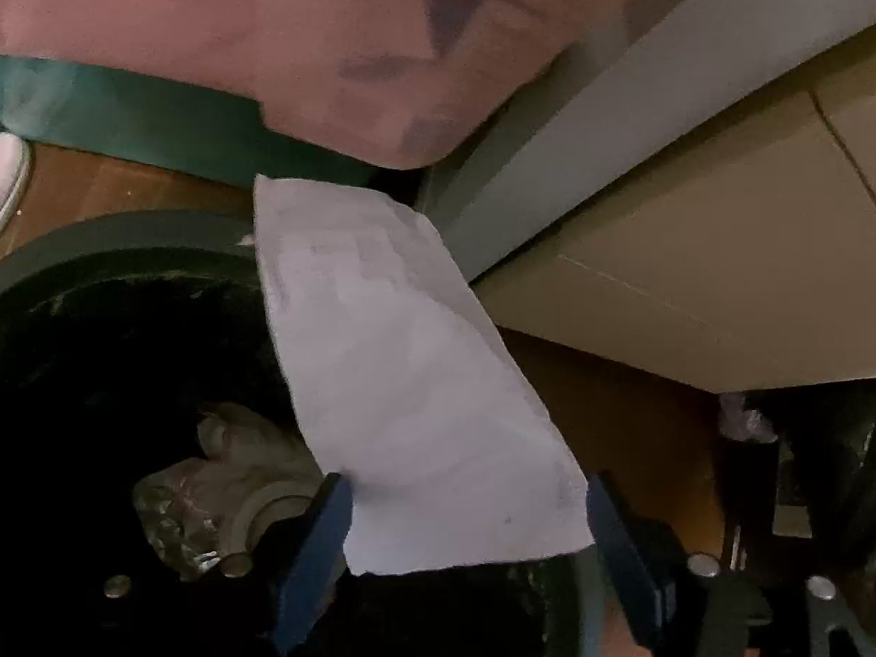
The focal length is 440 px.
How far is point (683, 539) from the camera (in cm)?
55.8
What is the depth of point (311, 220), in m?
0.104
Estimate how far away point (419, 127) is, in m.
0.085
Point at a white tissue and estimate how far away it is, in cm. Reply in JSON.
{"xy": [409, 394], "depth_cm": 11.5}
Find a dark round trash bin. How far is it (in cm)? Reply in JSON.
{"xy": [153, 343], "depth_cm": 13.5}
